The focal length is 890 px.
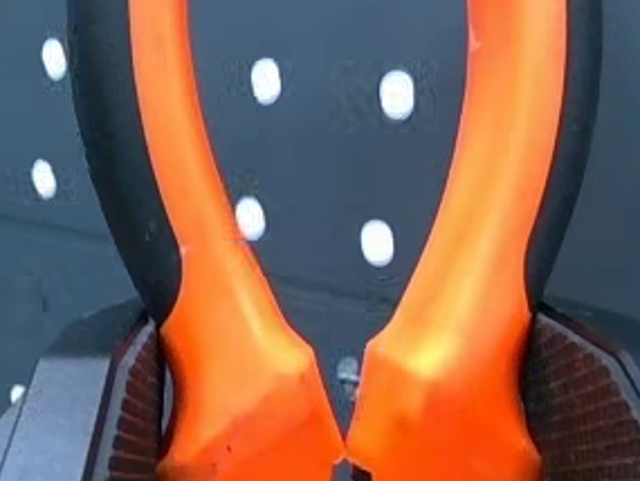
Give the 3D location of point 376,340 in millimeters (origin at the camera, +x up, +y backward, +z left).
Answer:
(-10, -87, -5)

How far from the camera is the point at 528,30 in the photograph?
87 mm

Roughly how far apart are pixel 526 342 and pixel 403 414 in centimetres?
1.5

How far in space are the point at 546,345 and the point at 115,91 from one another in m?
0.046

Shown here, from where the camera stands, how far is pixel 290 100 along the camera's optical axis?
0.484ft

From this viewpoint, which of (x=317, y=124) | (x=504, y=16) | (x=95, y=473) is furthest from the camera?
(x=317, y=124)

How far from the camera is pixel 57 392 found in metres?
0.072

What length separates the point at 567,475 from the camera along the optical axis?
0.275ft

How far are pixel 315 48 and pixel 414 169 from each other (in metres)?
0.026

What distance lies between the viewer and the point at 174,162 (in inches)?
3.14

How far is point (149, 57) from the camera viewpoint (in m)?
0.079

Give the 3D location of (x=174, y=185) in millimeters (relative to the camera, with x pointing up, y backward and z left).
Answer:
(5, -80, 13)

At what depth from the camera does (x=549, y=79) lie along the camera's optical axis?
85 mm

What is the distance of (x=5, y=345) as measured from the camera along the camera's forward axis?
17.3 centimetres

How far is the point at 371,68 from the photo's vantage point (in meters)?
0.141

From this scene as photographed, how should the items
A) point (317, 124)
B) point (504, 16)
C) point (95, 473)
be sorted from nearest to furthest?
point (95, 473) < point (504, 16) < point (317, 124)

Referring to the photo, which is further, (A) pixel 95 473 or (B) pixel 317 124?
(B) pixel 317 124

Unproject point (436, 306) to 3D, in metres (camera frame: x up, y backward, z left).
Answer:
(-0.006, -0.084, -0.011)

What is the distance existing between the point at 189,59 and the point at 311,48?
0.066 m

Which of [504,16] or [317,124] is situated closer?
[504,16]

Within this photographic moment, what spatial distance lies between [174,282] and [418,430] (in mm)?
27

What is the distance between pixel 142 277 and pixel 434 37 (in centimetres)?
7.3
